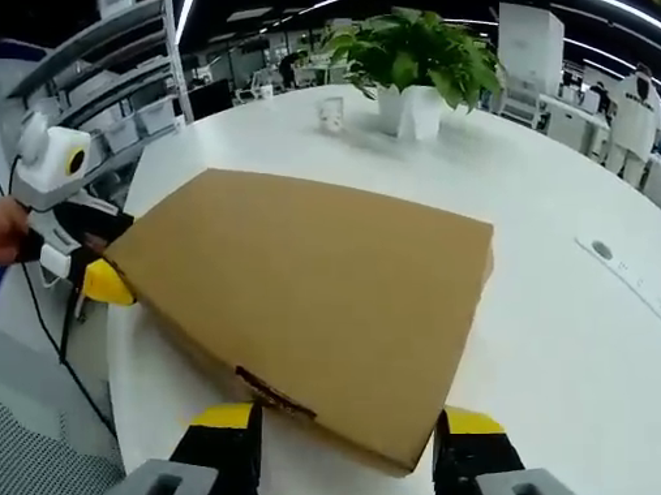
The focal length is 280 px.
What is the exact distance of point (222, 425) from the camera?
7.6 centimetres

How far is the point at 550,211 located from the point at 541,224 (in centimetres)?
5.8

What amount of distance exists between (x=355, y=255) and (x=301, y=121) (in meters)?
0.738

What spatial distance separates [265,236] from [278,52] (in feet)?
21.535

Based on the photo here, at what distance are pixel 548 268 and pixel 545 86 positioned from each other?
5150mm

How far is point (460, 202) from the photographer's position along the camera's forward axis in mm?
348

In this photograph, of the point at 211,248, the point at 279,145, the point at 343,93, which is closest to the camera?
the point at 211,248

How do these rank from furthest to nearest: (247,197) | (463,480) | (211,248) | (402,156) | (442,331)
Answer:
(402,156), (247,197), (211,248), (442,331), (463,480)

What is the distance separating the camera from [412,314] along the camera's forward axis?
112mm

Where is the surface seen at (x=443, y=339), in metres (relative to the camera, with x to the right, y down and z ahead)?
(0.046, 0.037, 0.101)

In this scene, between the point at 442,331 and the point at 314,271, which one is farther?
the point at 314,271

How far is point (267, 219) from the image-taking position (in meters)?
0.183

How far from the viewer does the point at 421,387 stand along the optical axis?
0.087 meters

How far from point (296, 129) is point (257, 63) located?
5833mm

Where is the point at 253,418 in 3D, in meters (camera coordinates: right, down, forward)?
(-0.029, 0.062, 0.084)

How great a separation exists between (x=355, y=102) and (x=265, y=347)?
3.475ft

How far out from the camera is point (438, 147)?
515mm

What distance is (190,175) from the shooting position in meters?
0.554

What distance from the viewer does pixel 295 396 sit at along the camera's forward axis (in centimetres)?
9.0

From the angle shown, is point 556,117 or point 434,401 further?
point 556,117

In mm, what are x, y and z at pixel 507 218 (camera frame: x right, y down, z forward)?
(236, -46, 315)

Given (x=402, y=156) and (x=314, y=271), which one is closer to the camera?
(x=314, y=271)

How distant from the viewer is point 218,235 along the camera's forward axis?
0.179 metres
